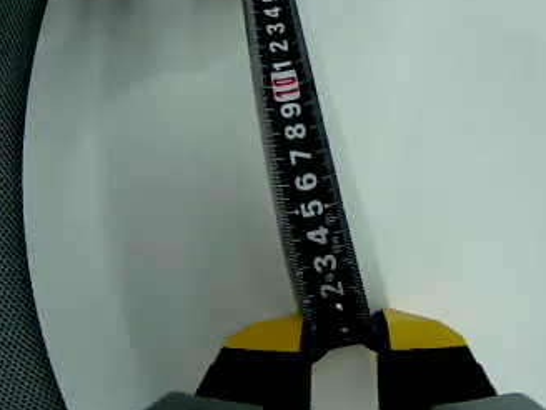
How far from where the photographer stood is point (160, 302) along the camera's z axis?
0.152m

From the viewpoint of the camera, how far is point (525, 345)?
112 mm

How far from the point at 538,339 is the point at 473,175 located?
0.079 m

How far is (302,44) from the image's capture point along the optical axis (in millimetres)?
131

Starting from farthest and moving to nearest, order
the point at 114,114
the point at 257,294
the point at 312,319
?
the point at 114,114
the point at 257,294
the point at 312,319

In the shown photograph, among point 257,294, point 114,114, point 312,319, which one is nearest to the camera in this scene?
point 312,319

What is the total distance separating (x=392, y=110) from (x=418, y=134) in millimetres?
15

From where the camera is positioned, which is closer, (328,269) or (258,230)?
(328,269)

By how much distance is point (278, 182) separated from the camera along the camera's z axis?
4.95 inches

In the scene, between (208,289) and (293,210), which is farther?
(208,289)

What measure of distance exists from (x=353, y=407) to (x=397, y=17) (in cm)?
17.5

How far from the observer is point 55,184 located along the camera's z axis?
0.576 ft

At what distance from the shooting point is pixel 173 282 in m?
0.151

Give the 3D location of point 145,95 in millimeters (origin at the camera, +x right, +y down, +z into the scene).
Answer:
(-67, -52, 165)

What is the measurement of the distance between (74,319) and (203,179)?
11.2cm

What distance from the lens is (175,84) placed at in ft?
0.530

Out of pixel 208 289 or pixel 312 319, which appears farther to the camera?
pixel 208 289

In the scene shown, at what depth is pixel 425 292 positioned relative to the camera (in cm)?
12.5

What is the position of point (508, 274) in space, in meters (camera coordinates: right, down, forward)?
(0.092, 0.032, 0.117)

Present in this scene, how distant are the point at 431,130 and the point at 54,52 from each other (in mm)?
239

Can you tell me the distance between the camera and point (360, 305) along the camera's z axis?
0.115 m

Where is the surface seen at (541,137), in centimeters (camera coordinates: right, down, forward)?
(11.5, -2.6, 11.7)

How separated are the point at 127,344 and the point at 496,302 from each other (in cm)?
16.7
